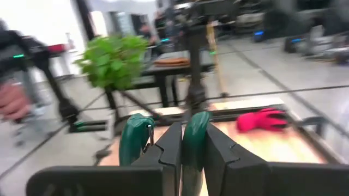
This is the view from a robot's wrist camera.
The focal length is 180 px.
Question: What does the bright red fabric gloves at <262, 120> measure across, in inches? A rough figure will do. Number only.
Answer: 3

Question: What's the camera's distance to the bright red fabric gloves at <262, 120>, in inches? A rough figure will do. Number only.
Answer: 26

